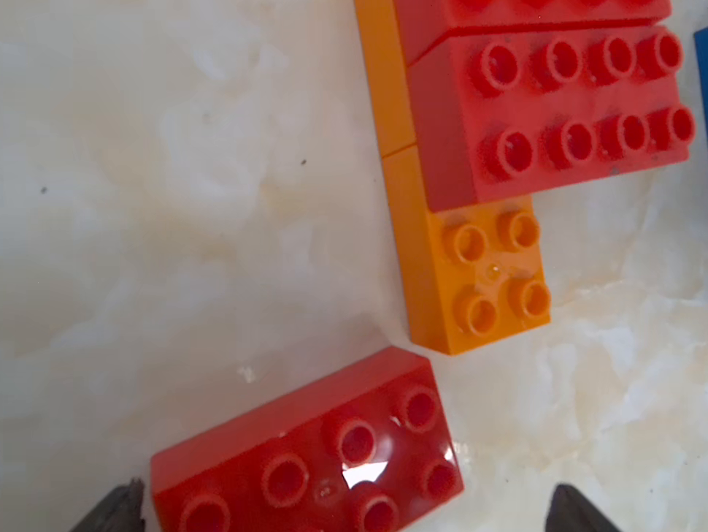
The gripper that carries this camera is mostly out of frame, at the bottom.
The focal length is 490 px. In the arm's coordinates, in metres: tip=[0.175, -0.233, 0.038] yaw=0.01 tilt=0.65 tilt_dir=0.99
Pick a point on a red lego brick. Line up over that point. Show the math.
Red lego brick: at (292, 487)
Spot straight below the gripper: (330, 495)
Error right in the picture ≈ -0.008 m
Error up in the picture ≈ 0.003 m
Picture right, in the arm's axes = (cos(yaw), sin(yaw)) = (cos(0.01), sin(0.01)) = (1.000, 0.010)
Picture up, in the arm's axes = (-sin(yaw), cos(yaw)) = (-0.010, 1.000)
Move = error right × picture right + error up × picture up = -0.008 × (1.000, 0.010) + 0.003 × (-0.010, 1.000) = (-0.008, 0.003) m
Goal = tip + move = (0.175, -0.233) + (-0.008, 0.003) = (0.167, -0.230) m
Distance to move = √((-0.008)² + 0.003²) = 0.009 m
Lined up before the move (within 0.02 m)? 0.009 < 0.02, so yes
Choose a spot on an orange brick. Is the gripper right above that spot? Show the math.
Orange brick: at (477, 295)
Spot straight below the gripper: (330, 495)
Error right in the picture ≈ 0.035 m
Error up in the picture ≈ 0.039 m
Picture right, in the arm's axes = (cos(yaw), sin(yaw)) = (cos(0.01), sin(0.01)) = (1.000, 0.010)
Picture up, in the arm's axes = (-sin(yaw), cos(yaw)) = (-0.010, 1.000)
Move = error right × picture right + error up × picture up = 0.035 × (1.000, 0.010) + 0.039 × (-0.010, 1.000) = (0.035, 0.039) m
Goal = tip + move = (0.175, -0.233) + (0.035, 0.039) = (0.210, -0.194) m
Distance to move = √(0.035² + 0.039²) = 0.052 m
Lined up (within 0.02 m)? 0.052 ≥ 0.02, so no
